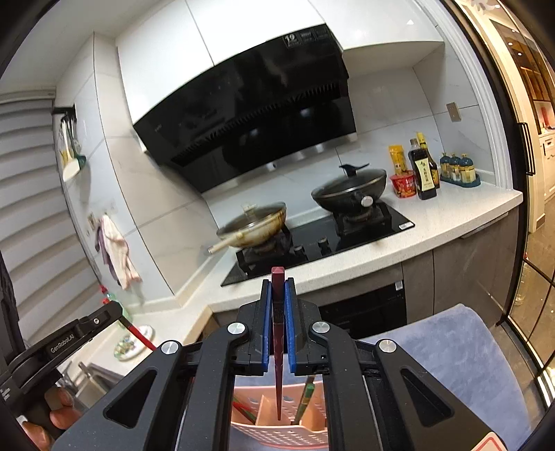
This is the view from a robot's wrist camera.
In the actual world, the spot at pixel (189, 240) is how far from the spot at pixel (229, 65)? 78.5 cm.
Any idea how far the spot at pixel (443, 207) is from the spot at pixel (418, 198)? 18.7 cm.
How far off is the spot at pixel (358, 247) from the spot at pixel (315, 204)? 51.3 cm.
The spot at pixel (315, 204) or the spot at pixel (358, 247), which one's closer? The spot at pixel (358, 247).
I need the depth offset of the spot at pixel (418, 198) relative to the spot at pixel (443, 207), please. 17.7 cm.
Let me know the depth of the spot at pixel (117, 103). 62.9 cm.
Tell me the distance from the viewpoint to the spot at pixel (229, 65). 58.2 cm.
